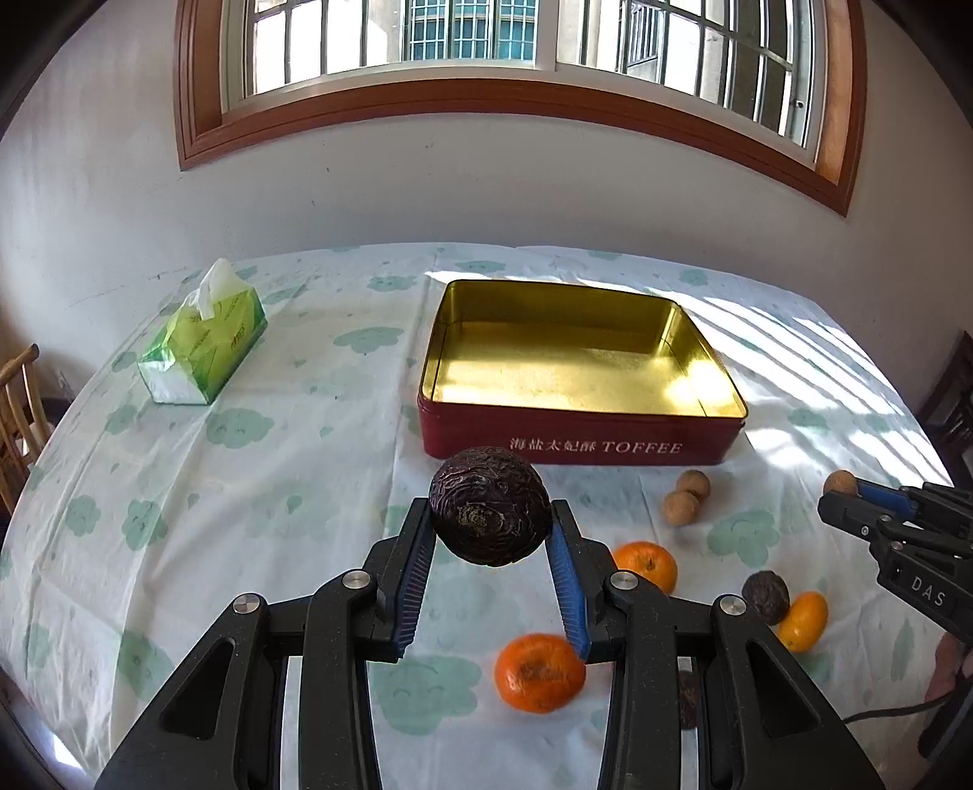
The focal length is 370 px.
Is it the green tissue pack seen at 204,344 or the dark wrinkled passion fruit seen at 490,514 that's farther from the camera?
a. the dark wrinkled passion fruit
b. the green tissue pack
b. the green tissue pack
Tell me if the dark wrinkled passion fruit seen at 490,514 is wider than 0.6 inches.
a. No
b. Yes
b. Yes
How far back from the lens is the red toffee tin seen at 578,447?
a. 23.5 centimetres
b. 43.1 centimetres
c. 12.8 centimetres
a. 23.5 centimetres
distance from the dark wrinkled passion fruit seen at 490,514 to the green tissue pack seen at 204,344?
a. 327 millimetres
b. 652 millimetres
a. 327 millimetres
